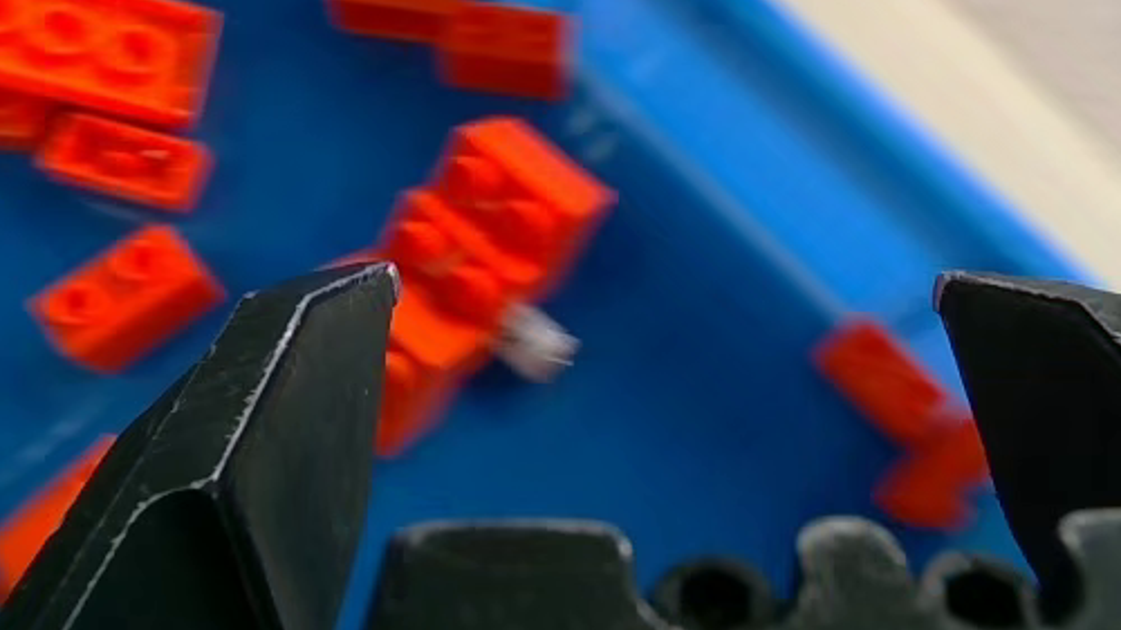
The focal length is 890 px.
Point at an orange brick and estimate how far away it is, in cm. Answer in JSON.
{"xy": [142, 292], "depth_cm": 18.0}
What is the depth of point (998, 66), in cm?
23.8
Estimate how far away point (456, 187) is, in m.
0.18
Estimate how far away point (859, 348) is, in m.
0.20
